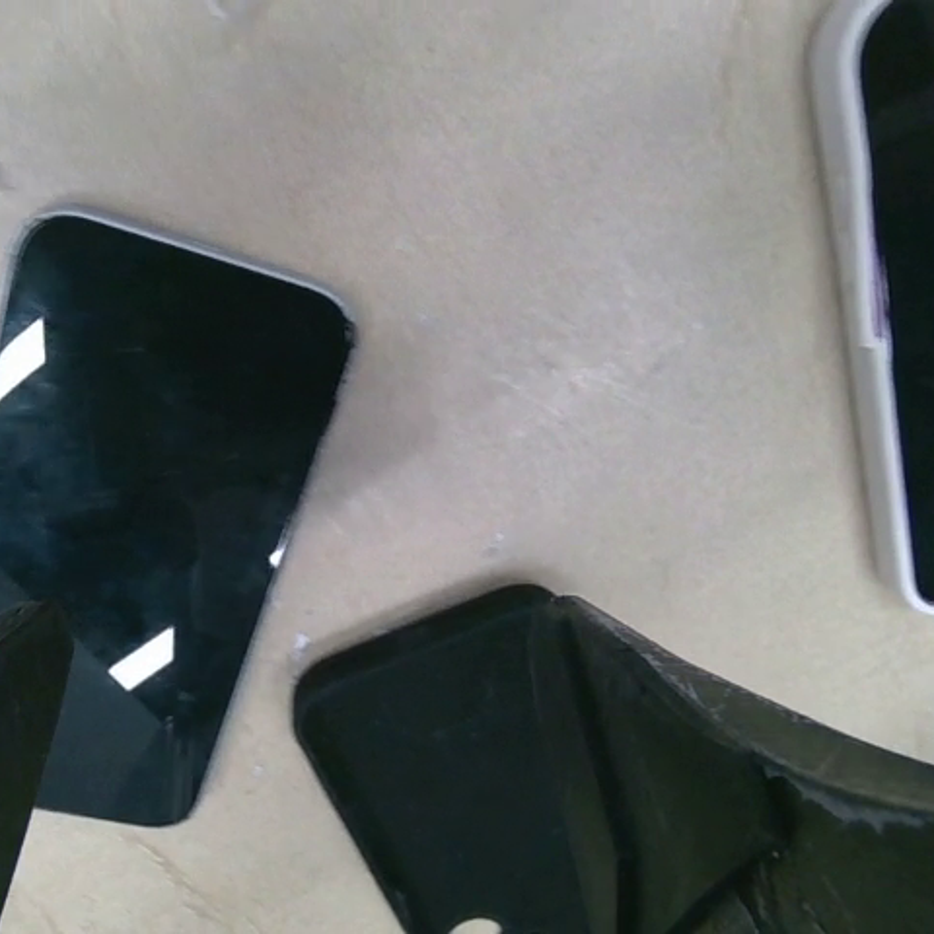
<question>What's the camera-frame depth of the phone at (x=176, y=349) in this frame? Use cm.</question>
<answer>17.0 cm</answer>
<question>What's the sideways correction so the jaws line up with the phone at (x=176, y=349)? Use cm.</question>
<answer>2.7 cm left</answer>
